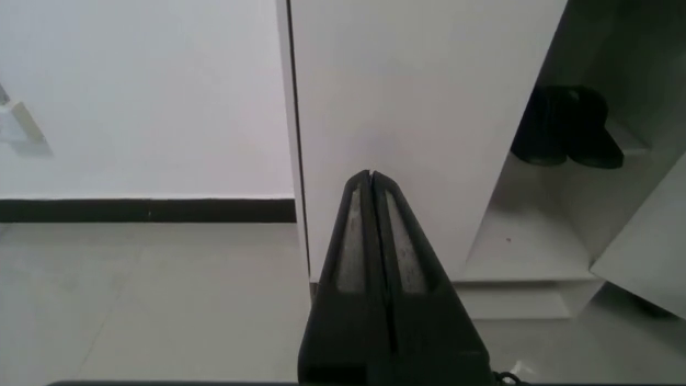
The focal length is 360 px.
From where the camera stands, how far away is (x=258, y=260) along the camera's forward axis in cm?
82.3

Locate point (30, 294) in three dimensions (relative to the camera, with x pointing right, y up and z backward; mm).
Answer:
(-669, -217, -758)

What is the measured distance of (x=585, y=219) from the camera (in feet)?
2.20

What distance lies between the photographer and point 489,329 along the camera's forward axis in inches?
28.37

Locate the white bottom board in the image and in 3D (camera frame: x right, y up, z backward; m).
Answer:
(530, 243), at (0.360, -0.098, -0.689)

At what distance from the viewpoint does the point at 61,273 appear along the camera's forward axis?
793 mm

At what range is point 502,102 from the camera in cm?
40.2

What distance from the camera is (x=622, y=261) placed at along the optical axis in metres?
0.58

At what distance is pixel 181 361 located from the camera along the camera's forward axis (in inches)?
25.92

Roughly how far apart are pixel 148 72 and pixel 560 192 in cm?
84.9

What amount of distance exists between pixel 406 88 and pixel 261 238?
23.29 inches

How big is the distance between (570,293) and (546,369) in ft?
0.52

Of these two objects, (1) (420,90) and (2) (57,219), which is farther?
(2) (57,219)

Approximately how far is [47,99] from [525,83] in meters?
0.83

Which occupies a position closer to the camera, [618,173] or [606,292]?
[618,173]

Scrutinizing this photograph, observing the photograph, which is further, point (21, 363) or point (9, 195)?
point (9, 195)

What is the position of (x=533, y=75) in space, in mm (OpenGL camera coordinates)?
(200, 124, -381)

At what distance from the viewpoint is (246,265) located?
0.81m

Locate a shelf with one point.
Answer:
(626,136)
